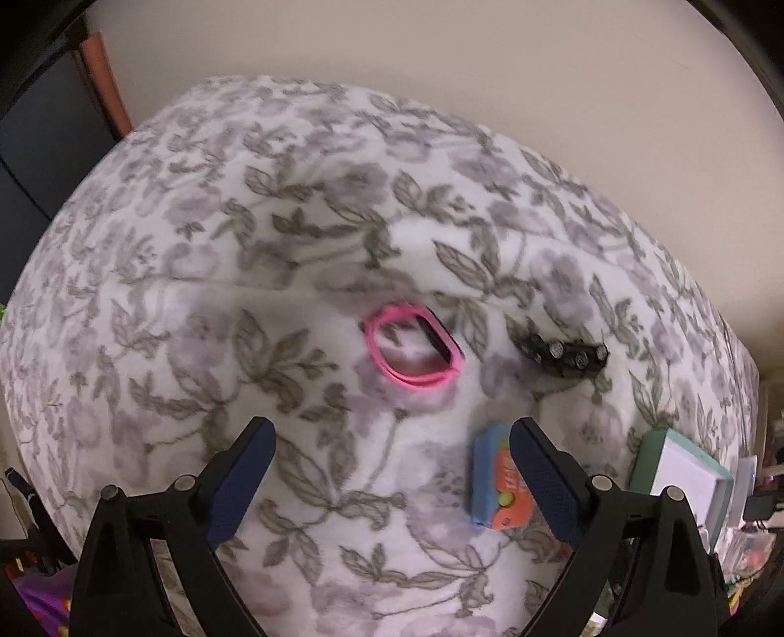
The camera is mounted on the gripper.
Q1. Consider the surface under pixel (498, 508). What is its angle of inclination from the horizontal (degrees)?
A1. 4

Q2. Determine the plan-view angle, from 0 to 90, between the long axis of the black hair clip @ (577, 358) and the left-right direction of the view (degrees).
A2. 12

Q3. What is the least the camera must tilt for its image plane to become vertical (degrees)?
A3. 68

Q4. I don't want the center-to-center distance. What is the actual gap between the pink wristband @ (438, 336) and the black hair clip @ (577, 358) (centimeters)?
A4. 4

